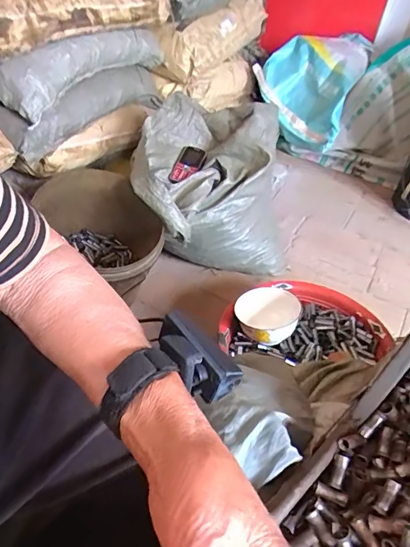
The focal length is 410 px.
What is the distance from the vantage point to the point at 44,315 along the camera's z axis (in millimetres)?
311

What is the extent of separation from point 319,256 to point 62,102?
2.520ft

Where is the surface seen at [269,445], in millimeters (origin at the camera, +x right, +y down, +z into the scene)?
(51, 137, 323)

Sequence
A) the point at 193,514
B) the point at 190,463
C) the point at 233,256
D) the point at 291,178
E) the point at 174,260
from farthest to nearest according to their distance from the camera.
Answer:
the point at 291,178
the point at 174,260
the point at 233,256
the point at 190,463
the point at 193,514

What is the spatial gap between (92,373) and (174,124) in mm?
771

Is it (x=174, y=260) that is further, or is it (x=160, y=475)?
(x=174, y=260)

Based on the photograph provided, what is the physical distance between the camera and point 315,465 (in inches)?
12.49

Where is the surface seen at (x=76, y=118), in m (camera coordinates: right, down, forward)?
(-0.284, -0.342, 0.920)

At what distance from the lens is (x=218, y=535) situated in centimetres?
18.6

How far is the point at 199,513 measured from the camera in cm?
19.2

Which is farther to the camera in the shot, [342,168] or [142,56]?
[342,168]

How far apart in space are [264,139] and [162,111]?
23.9 cm

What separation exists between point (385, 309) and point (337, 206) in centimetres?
46.9

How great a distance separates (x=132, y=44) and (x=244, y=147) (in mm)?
392

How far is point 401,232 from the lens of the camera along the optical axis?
4.472 ft

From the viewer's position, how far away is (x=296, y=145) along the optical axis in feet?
4.758

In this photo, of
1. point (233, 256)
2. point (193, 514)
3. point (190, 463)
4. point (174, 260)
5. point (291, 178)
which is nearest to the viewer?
point (193, 514)

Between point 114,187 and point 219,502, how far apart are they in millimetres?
784

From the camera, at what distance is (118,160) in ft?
3.725

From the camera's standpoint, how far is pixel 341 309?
0.920 m

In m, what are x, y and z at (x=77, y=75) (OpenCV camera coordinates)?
(-0.275, -0.424, 0.899)

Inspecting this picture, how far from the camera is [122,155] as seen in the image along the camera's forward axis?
1129mm

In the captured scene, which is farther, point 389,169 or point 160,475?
point 389,169
